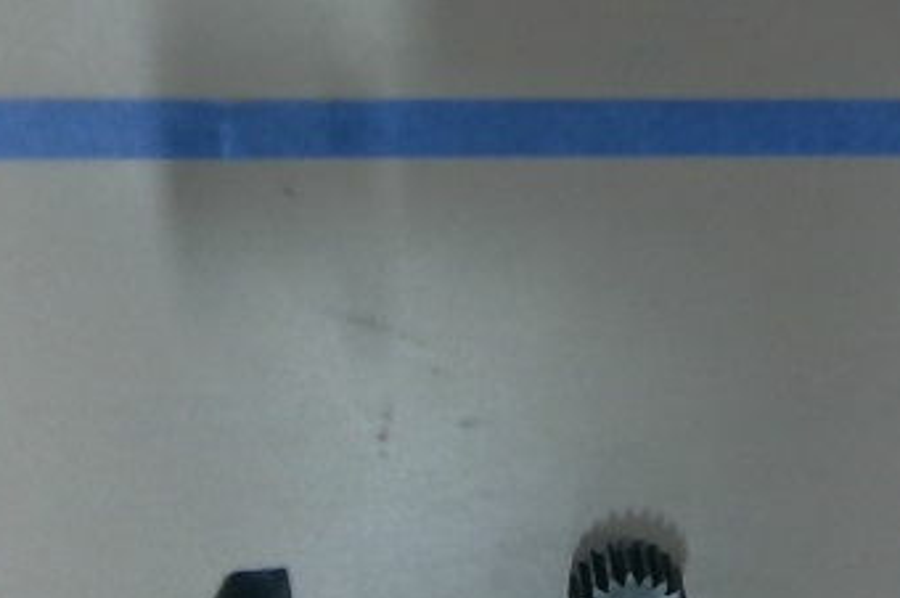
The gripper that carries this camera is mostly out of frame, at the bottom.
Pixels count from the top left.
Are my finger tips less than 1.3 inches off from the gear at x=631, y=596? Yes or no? No
